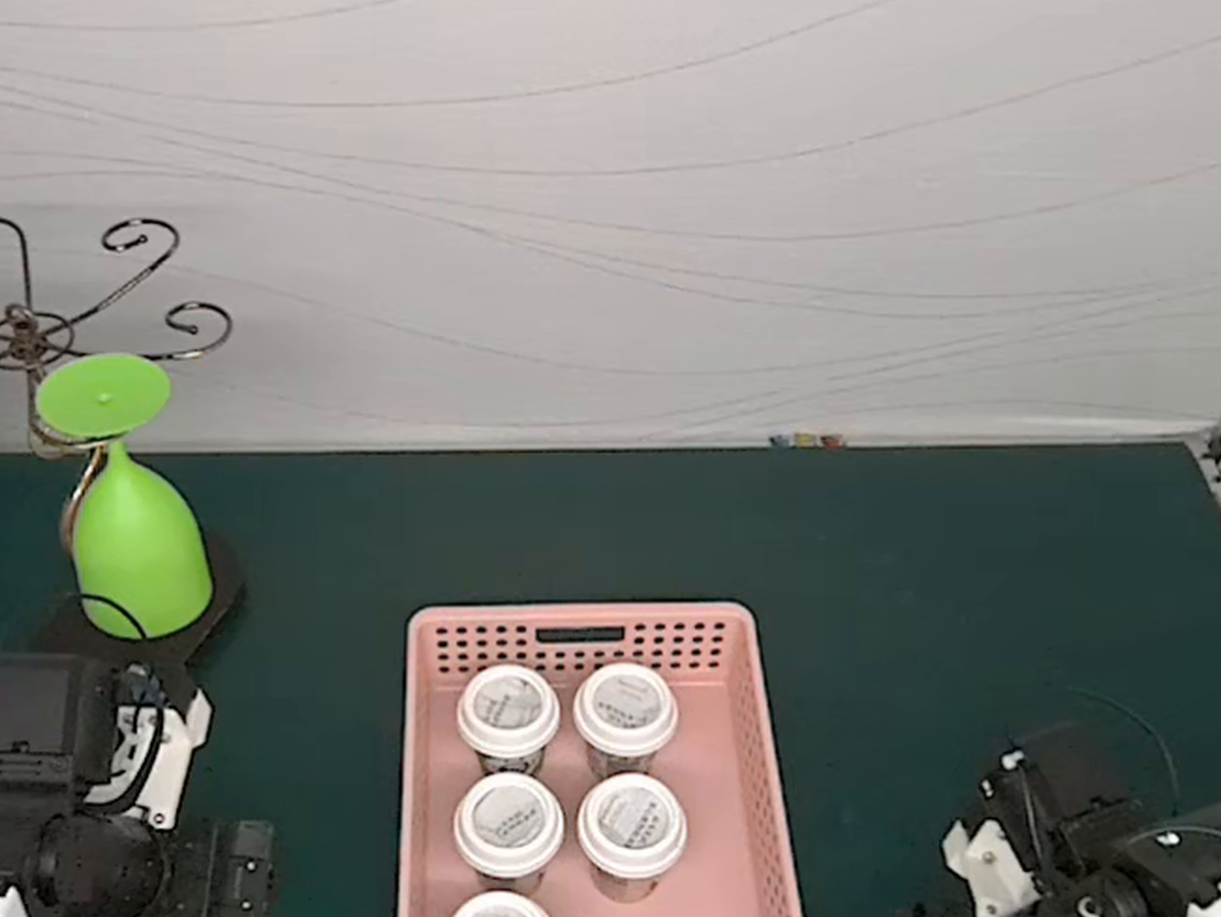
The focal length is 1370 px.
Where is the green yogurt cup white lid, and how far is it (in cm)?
(508, 714), 98.2 cm
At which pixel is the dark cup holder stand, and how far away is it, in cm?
(23, 337), 85.1 cm
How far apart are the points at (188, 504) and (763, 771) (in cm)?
42.1
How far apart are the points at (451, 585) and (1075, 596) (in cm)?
51.8
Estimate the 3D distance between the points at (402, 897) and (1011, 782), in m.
0.377
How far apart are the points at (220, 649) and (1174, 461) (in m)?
0.869
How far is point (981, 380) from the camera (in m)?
1.227
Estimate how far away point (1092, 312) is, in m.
1.181
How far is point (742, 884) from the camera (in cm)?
96.2
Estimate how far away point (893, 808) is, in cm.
102.3
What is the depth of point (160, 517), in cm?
85.6
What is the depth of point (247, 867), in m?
0.750
